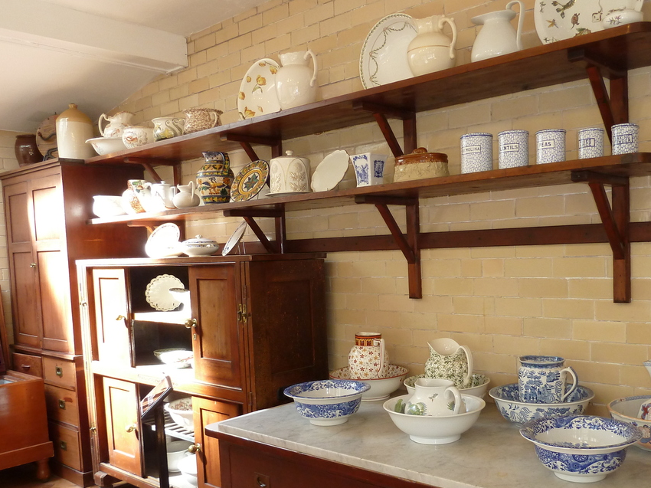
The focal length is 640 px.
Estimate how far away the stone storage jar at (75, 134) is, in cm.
368.4
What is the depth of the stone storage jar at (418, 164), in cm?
221.1
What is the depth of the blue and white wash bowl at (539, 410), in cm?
201.6
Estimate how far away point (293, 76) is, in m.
2.641
